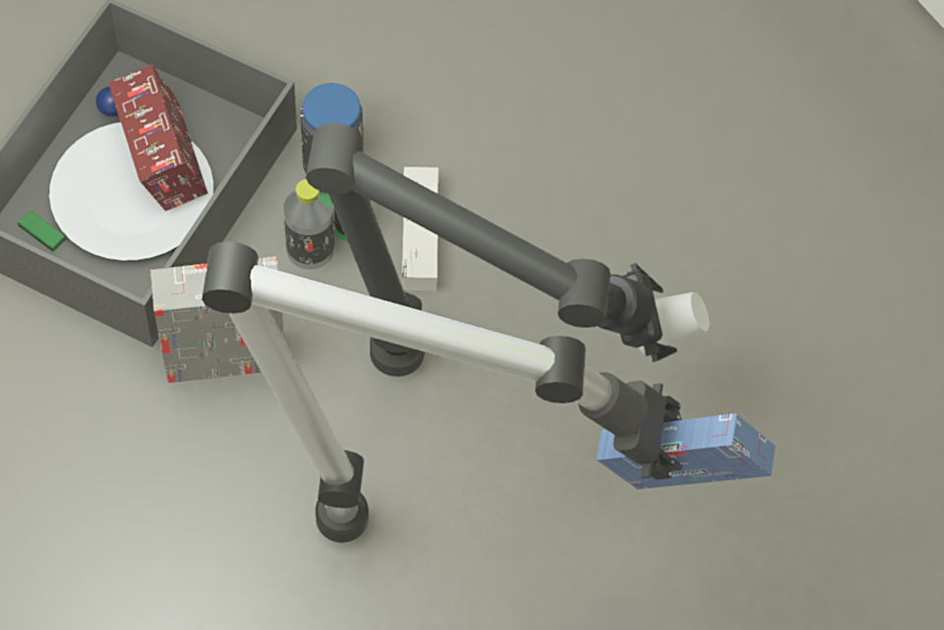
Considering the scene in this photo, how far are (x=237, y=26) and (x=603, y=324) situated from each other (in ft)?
2.870

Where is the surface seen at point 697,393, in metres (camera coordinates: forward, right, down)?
(2.865, 0.306, 0.106)

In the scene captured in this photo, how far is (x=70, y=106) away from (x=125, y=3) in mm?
211

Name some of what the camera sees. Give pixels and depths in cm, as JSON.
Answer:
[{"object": "block", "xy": [41, 230], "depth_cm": 292.1}]

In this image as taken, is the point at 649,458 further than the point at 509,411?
No

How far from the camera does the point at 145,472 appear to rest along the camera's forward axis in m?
2.775

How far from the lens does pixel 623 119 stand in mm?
3070

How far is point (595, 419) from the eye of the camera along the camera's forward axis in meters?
2.363

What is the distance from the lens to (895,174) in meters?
3.045

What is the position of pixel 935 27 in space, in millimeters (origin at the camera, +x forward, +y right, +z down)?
(3173, 696, -432)

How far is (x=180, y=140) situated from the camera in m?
2.889

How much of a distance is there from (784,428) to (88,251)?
983mm

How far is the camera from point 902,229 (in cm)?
300.2

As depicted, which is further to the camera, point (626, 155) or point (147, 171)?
point (626, 155)

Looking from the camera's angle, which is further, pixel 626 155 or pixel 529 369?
pixel 626 155

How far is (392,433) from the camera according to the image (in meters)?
2.817

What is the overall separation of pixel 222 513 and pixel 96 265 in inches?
16.23

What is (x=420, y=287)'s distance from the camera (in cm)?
291.4
